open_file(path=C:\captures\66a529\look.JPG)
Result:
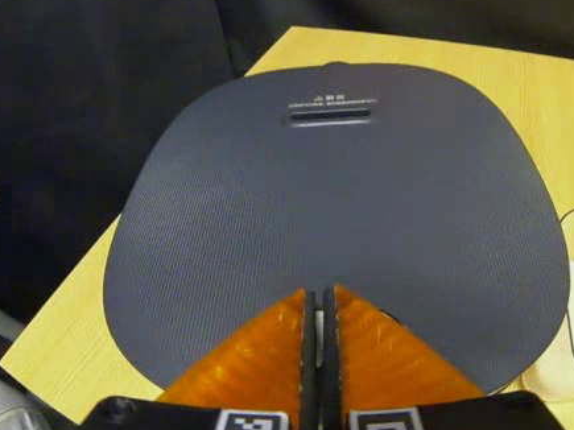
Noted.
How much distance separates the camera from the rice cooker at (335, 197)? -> Roughly 195 mm from the viewpoint.
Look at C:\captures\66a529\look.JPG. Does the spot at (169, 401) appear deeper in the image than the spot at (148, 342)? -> No
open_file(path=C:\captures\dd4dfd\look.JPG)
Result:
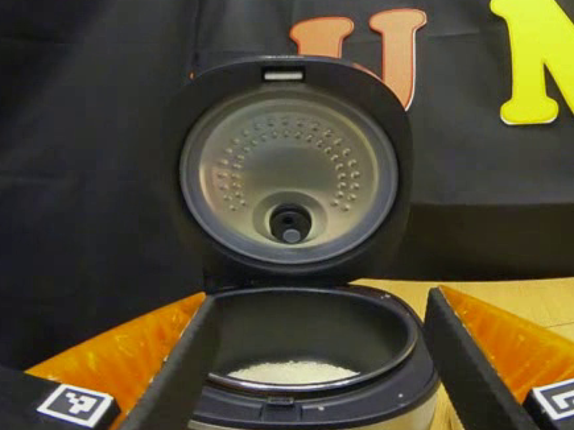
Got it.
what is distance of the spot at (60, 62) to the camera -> 781 mm.
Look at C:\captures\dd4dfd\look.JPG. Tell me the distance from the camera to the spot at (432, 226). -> Approximately 762 mm.
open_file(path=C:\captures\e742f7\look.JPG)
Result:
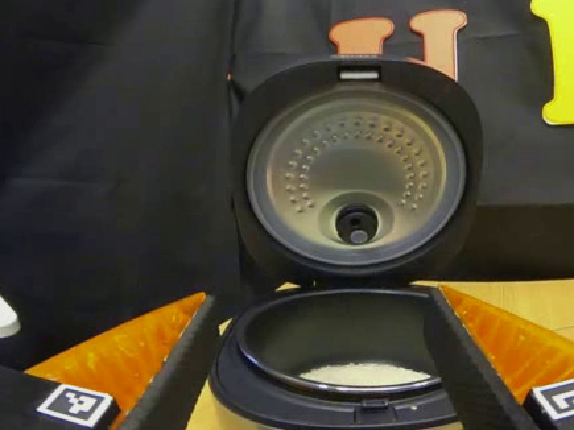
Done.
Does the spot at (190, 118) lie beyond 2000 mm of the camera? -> No
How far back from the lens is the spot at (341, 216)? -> About 384 mm.
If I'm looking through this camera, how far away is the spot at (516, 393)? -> Close to 86 mm.
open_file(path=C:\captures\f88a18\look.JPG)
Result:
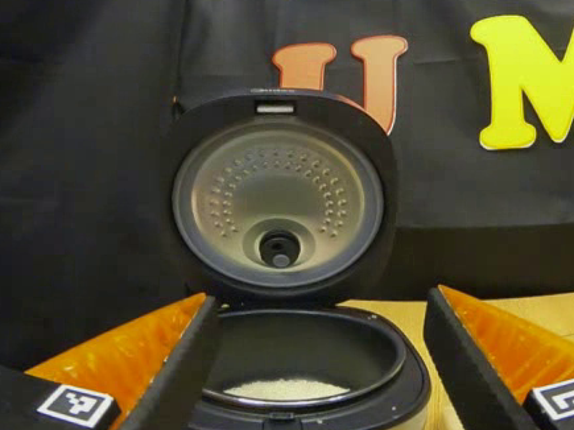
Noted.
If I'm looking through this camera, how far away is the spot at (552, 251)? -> Approximately 675 mm.
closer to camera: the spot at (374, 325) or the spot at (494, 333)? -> The spot at (494, 333) is nearer.
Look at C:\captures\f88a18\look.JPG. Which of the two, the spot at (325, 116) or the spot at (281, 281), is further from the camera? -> That's the spot at (281, 281).
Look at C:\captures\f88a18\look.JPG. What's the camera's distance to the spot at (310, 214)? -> 395 mm.
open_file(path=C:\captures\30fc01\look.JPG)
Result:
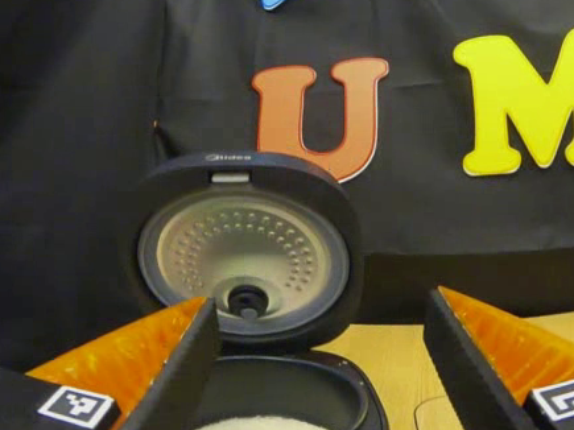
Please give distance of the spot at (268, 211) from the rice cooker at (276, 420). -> Roughly 284 mm in a straight line.
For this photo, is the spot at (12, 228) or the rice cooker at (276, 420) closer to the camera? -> The rice cooker at (276, 420) sits closer.
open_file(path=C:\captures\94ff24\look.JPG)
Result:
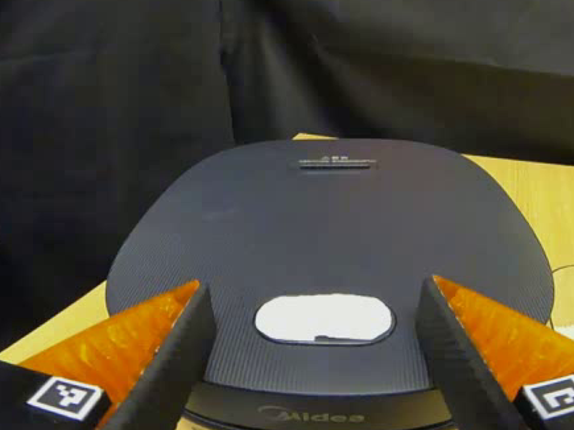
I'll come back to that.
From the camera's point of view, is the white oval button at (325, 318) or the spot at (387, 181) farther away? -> The spot at (387, 181) is more distant.
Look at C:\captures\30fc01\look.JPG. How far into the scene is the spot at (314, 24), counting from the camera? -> It's roughly 827 mm from the lens.
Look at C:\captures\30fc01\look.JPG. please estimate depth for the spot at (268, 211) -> Around 347 mm.
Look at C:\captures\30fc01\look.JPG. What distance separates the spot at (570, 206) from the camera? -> I'd say 619 mm.
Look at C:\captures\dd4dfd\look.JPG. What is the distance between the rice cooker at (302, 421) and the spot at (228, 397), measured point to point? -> My estimate is 54 mm.
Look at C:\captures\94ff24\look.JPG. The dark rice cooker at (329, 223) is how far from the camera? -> 221 mm.
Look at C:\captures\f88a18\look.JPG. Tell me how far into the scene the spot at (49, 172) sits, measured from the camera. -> Approximately 832 mm.
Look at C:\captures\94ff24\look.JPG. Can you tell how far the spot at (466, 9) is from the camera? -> The depth is 545 mm.
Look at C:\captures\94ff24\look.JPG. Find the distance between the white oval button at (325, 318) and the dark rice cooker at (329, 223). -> Somewhere around 70 mm.
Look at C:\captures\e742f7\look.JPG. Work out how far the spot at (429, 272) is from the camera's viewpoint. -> Around 395 mm.
